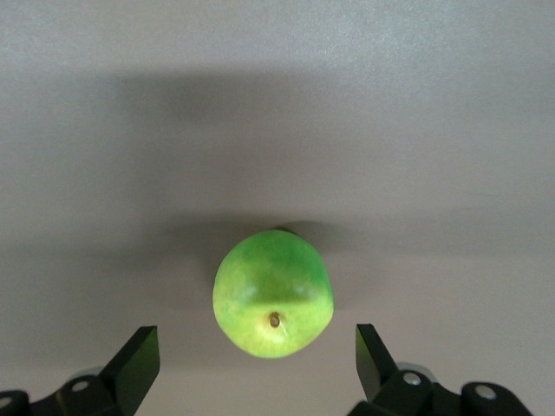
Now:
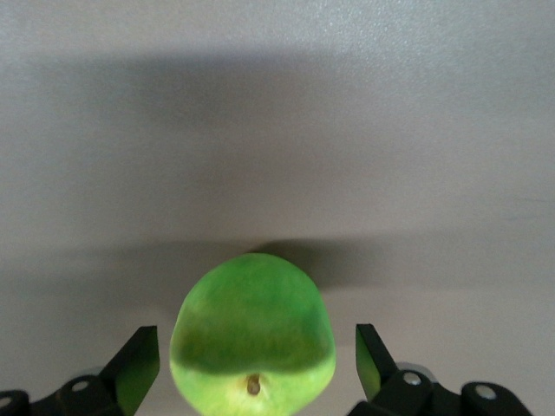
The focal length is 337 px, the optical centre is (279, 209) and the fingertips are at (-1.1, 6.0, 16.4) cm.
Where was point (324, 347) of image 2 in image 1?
[326, 294]
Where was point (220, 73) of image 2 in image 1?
[231, 84]
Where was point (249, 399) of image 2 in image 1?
[271, 331]
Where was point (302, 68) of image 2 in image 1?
[302, 79]
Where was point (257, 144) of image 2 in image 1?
[267, 140]
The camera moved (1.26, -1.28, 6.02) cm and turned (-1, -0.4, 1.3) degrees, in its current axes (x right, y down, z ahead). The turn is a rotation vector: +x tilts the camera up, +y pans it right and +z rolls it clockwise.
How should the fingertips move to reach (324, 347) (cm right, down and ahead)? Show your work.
Match in image 1: (326, 294)
Lens distortion: small
With the camera's turn undone = (326, 294) rotated by (1, 0.4, -1.3) degrees = (330, 287)
Shift in y = 287 - 347 = -60 px
Pixels from centre = 287 - 209 = 78 px
Depth = (focal length * move down - pixels from centre * move ahead) / shift = (337 * (-1.28) - 78 * 6.02) / (-60) = (-431.36 - 469.56) / (-60) = -900.92 / (-60) = 15.0 cm
Right of the camera = (x - centre x) * depth / focal length = (324 - 279) * 15.0 / 337 = 2.0 cm
Down from the camera = (y - centre y) * depth / focal length = (347 - 209) * 15.0 / 337 = 6.1 cm
Offset = (right, down, depth) - fingertips = (2.0, 6.1, 15.0) - (-1.1, 6.0, 16.4) = (3.1, 0.1, -1.4) cm
Between the fingers? maybe
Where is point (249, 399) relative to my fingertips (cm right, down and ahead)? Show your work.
Match in image 1: (271, 331)
Lens distortion: small
With the camera's turn undone = (271, 331) rotated by (1, 0.4, -1.3) degrees = (276, 324)
Shift in y = 324 - 399 = -75 px
Pixels from centre = 324 - 209 = 115 px
Depth = (focal length * move down - pixels from centre * move ahead) / shift = (337 * (-1.28) - 115 * 6.02) / (-75) = (-431.36 - 692.3) / (-75) = -1123.66 / (-75) = 15.0 cm
Right of the camera = (x - centre x) * depth / focal length = (249 - 279) * 15.0 / 337 = -1.3 cm
Down from the camera = (y - centre y) * depth / focal length = (399 - 209) * 15.0 / 337 = 8.5 cm
Offset = (right, down, depth) - fingertips = (-1.3, 8.5, 15.0) - (-1.1, 6.0, 16.4) = (-0.2, 2.5, -1.4) cm
Between the fingers? no
